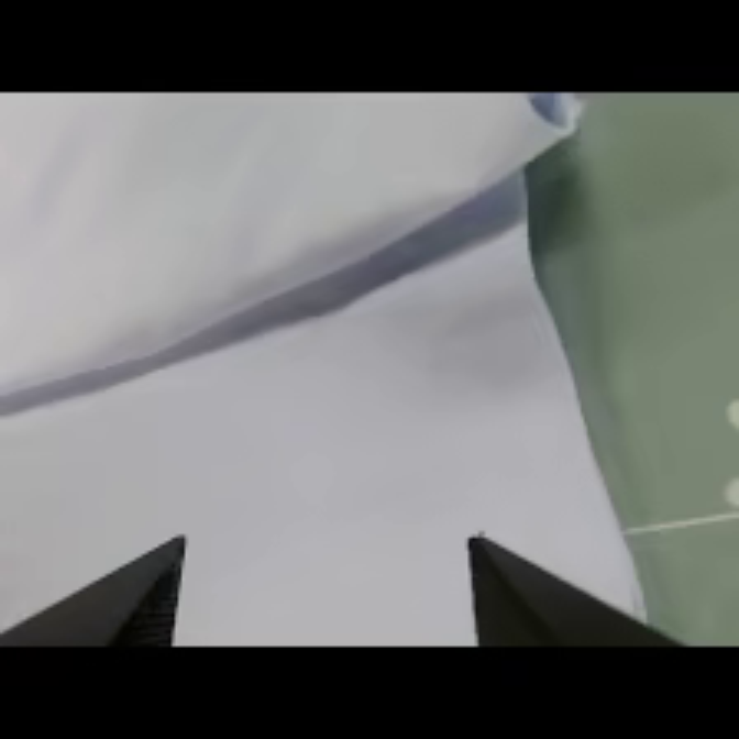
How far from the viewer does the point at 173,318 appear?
0.983ft

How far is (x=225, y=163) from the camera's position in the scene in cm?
26.8

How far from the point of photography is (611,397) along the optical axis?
0.702 ft

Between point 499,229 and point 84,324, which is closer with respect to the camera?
point 499,229

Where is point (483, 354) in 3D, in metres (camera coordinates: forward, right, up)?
(0.232, 0.050, 0.017)

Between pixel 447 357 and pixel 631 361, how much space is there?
0.055m

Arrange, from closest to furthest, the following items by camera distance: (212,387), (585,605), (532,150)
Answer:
(585,605)
(532,150)
(212,387)

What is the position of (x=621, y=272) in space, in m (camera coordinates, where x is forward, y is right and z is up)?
(0.205, 0.081, 0.038)

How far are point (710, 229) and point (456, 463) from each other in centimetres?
10.0

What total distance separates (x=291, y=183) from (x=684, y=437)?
146 mm

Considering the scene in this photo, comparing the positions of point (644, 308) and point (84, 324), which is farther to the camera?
point (84, 324)

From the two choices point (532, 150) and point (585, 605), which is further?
point (532, 150)

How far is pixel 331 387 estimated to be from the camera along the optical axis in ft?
0.875

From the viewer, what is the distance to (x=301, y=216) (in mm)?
256

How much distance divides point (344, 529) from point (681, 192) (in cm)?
15.5

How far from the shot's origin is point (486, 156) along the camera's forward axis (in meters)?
0.217

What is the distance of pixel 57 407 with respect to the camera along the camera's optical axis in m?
0.352

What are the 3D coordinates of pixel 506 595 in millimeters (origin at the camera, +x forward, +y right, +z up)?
(168, 41, -41)

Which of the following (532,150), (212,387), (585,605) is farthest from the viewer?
(212,387)

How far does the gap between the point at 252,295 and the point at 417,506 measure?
0.316 feet

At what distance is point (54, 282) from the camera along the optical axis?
1.090 ft

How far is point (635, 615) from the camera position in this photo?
225 mm
